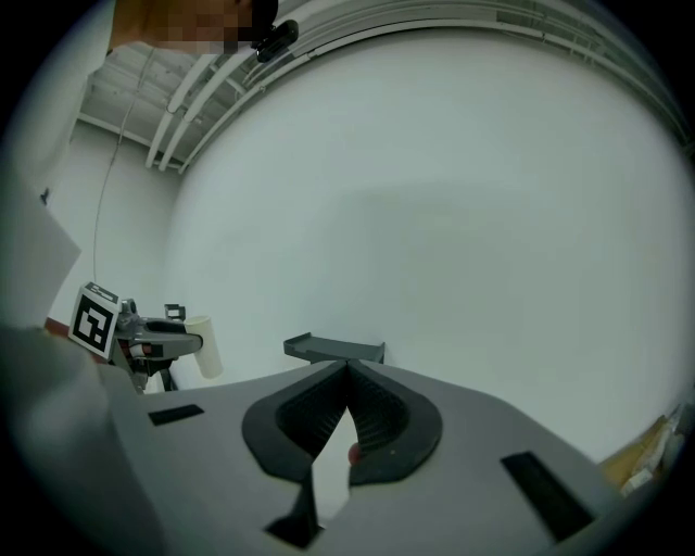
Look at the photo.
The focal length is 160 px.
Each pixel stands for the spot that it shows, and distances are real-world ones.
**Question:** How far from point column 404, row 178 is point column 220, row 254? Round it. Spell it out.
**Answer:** Sixty-seven centimetres.

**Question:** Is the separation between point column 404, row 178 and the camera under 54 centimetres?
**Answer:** Yep.

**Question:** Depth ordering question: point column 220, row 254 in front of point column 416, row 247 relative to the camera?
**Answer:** Nope.

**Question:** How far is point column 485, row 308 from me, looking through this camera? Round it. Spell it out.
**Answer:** Twenty-three centimetres.

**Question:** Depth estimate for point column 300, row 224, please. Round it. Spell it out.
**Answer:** Thirty-eight centimetres.

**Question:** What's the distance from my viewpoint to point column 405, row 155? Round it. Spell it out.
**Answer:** Twenty-nine centimetres.

